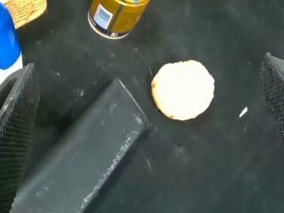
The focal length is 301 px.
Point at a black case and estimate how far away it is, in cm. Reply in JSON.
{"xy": [77, 160], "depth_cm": 29.1}
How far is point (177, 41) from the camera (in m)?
0.443
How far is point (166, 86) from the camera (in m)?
0.365
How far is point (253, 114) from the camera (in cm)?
43.2
